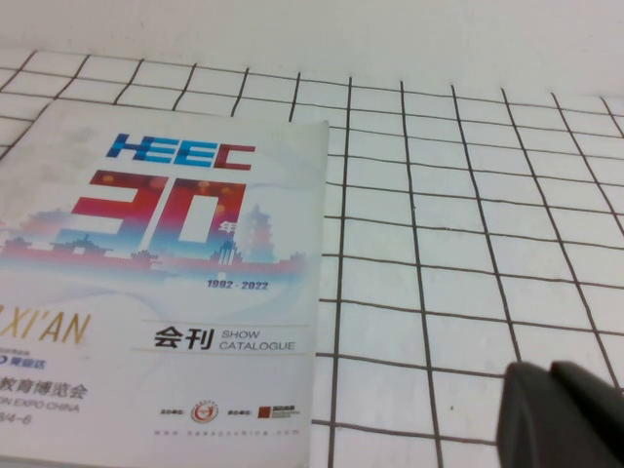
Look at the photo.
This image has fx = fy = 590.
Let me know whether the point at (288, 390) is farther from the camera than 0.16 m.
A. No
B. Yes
B

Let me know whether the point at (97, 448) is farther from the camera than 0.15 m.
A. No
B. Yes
B

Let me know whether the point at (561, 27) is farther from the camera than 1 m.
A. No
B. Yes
A

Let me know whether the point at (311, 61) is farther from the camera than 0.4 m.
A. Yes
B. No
A

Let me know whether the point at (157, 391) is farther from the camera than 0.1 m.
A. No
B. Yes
B

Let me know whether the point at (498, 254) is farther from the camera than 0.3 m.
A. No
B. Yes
B

